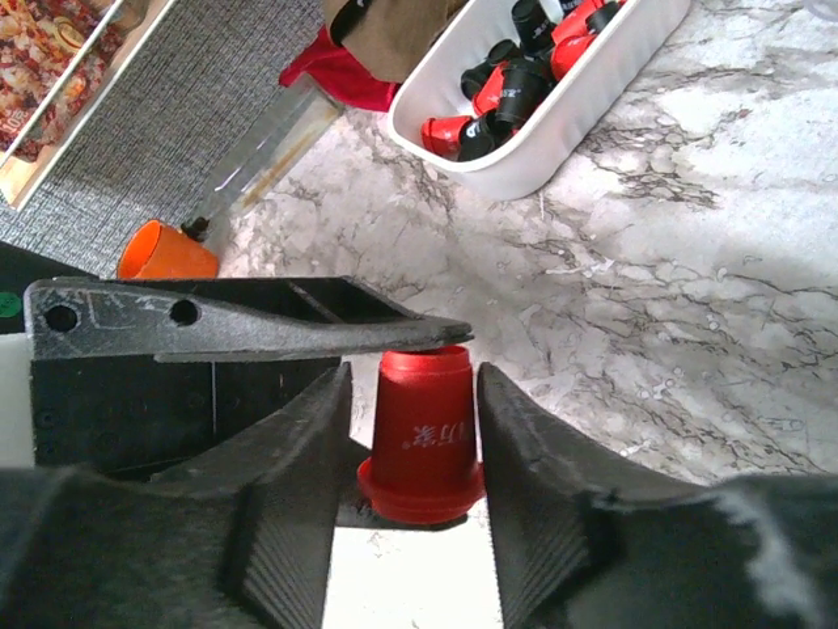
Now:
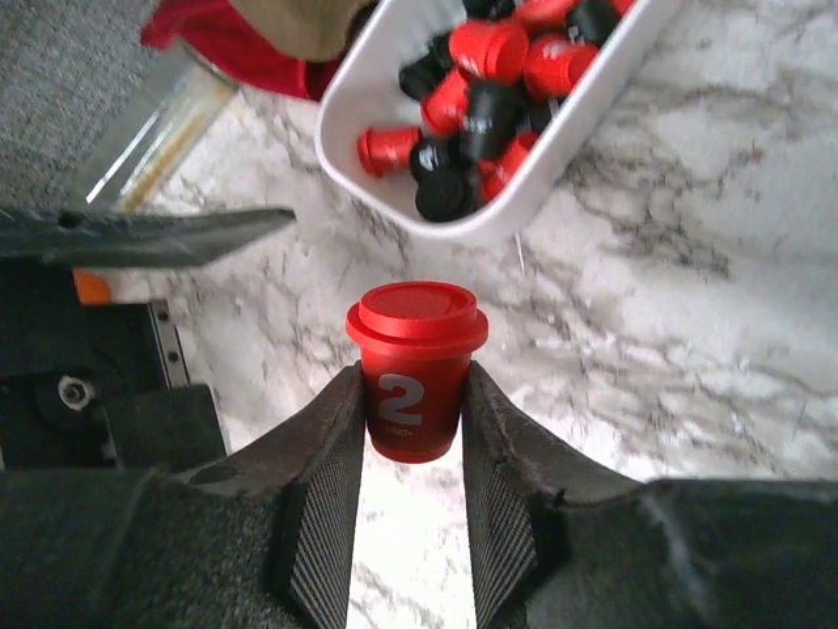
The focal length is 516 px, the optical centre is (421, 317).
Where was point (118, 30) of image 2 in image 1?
[264, 76]
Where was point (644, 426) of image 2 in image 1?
[631, 331]
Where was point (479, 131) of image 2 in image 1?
[510, 97]
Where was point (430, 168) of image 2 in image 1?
[472, 135]
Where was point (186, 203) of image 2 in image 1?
[289, 195]
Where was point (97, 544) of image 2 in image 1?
on the gripper
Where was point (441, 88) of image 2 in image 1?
[489, 80]
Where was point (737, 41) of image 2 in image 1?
[733, 34]
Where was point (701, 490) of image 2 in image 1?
on the gripper
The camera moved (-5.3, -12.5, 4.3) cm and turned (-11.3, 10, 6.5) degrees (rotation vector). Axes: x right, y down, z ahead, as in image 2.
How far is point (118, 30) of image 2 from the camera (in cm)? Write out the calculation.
Same point in image 1: (264, 76)
Lens distortion: small
Corrected for the turn = (264, 76) rotated by (11.3, -10, -6.5) degrees = (91, -60)
Shift in y = -60 - 30 = -90 px
Pixels from centre = -60 - 317 = -377 px
Depth = (focal length * move down - pixels from centre * move ahead) / shift = (516 * (-12.5) - (-377) * 4.3) / (-90) = (-6450 - (-1621.1)) / (-90) = -4828.9 / (-90) = 53.7 cm
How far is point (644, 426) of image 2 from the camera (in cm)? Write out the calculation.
Same point in image 1: (631, 331)
Lens distortion: small
Corrected for the turn = (631, 331) rotated by (11.3, -10, -6.5) degrees = (529, 212)
Shift in y = 212 - 426 = -214 px
Pixels from centre = 212 - 317 = -105 px
Depth = (focal length * move down - pixels from centre * move ahead) / shift = (516 * (-12.5) - (-105) * 4.3) / (-214) = (-6450 - (-451.5)) / (-214) = -5998.5 / (-214) = 28.0 cm
